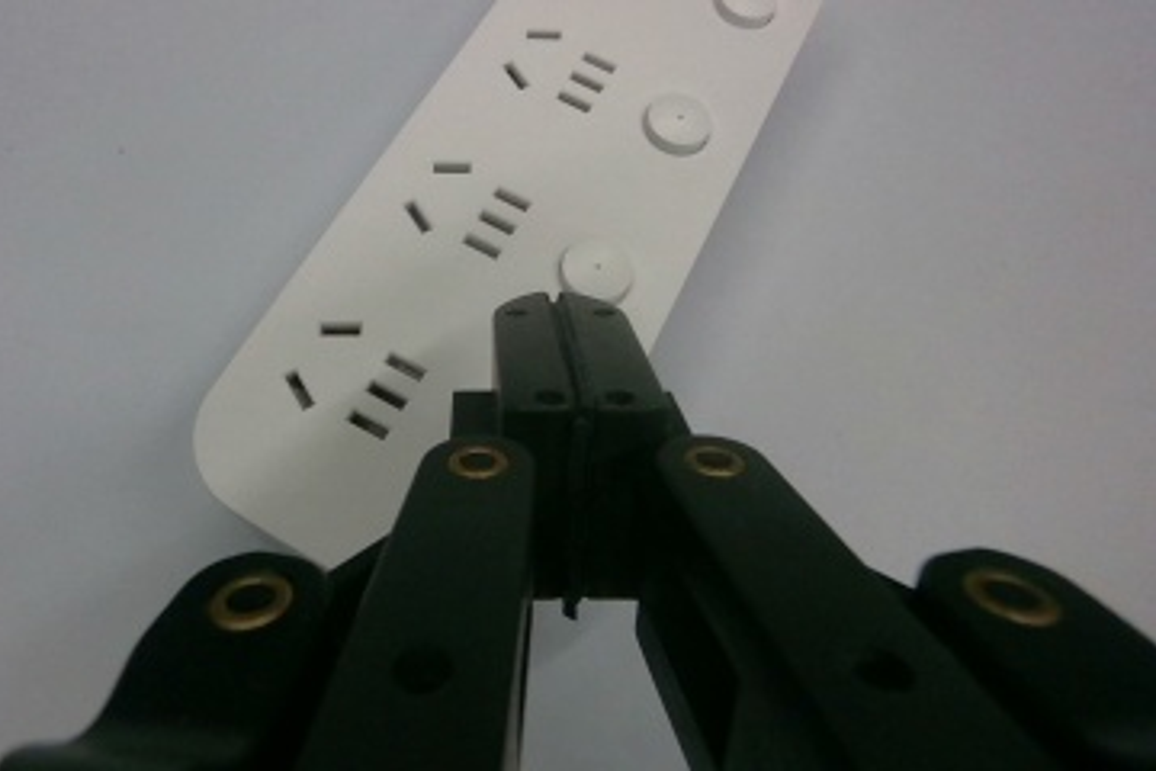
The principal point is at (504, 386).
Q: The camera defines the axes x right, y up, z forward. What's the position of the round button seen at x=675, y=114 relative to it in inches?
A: (1.5, 2.3, 5.9)
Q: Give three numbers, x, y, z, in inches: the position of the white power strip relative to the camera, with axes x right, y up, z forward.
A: (0.4, 1.7, 5.7)
